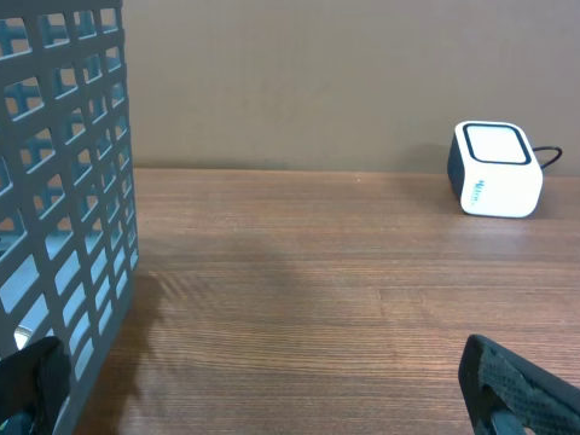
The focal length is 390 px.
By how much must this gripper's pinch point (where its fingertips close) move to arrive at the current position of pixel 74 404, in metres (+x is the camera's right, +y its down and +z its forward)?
(-0.127, 0.082, 0.138)

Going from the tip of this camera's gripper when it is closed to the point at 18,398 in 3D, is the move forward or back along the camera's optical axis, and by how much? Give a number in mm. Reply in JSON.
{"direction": "back", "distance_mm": 21}

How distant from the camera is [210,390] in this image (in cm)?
28.1

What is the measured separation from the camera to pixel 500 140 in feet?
1.720

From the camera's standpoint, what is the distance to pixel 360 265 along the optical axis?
41.7 cm

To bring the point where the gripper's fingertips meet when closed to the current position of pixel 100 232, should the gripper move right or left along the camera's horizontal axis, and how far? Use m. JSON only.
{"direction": "left", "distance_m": 0.116}

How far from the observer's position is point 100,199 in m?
0.244

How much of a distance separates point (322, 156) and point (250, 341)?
1.246 feet

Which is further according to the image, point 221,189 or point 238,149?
point 238,149

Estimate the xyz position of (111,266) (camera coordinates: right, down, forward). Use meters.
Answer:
(-0.128, 0.035, 0.272)

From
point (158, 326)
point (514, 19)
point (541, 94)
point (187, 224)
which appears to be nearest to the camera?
point (158, 326)

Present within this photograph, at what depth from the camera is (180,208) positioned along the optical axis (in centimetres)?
51.6

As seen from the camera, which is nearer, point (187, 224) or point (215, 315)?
point (215, 315)

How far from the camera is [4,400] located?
0.230 ft

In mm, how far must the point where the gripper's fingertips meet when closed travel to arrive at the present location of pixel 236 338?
242

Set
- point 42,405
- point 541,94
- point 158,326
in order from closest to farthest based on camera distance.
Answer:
point 42,405
point 158,326
point 541,94

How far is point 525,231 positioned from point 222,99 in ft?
1.453

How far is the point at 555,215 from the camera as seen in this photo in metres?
0.516

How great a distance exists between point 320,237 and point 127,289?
0.224 meters

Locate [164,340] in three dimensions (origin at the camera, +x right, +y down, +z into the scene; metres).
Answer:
(-0.104, 0.102, 0.319)

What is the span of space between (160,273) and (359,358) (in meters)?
0.212

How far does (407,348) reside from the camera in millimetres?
323

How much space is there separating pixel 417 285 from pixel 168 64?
1.494ft

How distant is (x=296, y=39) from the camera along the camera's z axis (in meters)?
0.550

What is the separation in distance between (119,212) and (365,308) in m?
0.228

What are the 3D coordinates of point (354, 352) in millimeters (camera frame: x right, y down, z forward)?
(51, 108, 318)

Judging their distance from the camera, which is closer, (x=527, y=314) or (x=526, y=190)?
(x=527, y=314)
